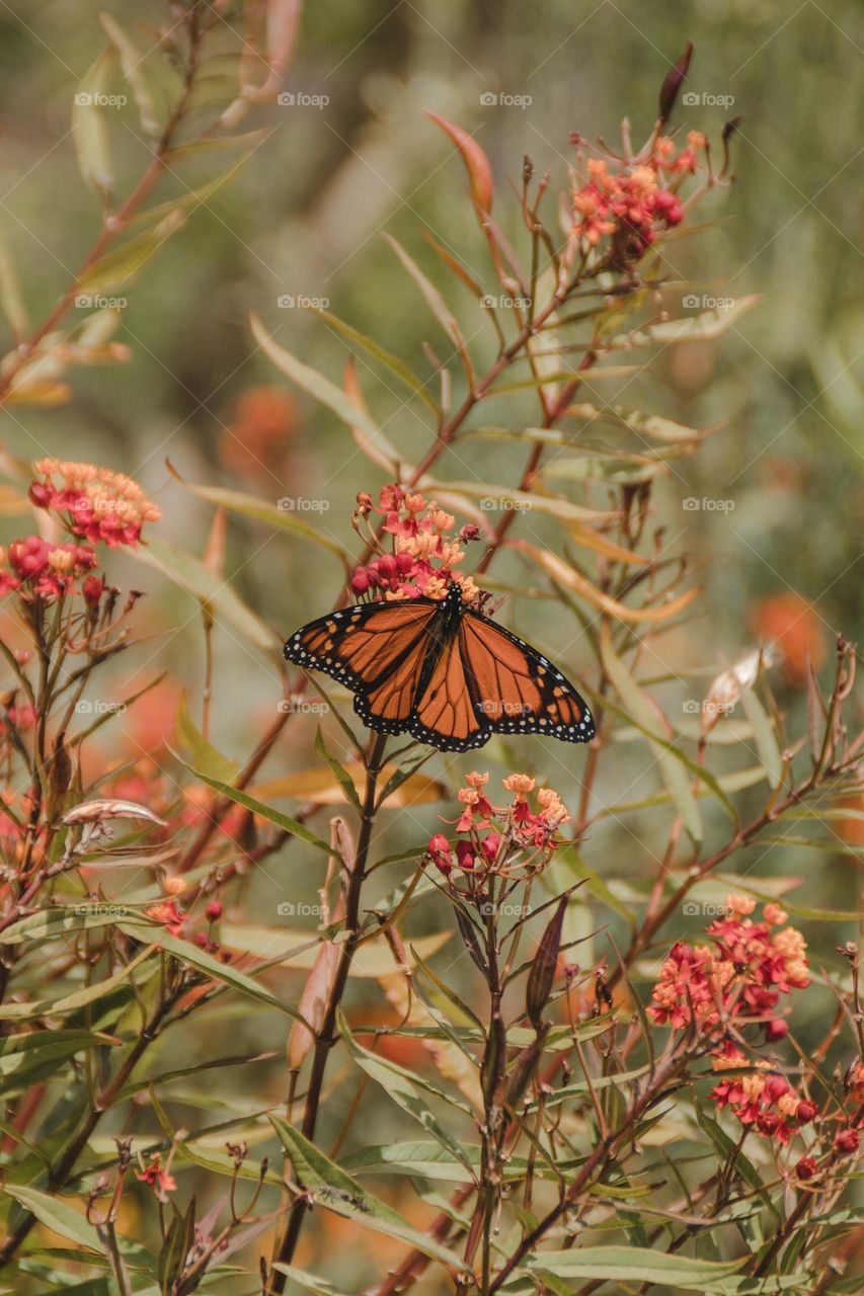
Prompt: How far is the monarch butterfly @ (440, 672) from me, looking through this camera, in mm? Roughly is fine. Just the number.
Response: 561

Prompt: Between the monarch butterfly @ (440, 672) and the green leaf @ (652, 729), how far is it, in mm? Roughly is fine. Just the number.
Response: 83

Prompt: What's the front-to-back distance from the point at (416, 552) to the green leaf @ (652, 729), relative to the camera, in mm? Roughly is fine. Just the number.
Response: 93

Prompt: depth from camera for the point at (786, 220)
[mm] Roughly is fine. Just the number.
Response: 890

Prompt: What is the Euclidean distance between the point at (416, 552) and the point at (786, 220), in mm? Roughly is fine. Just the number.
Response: 463

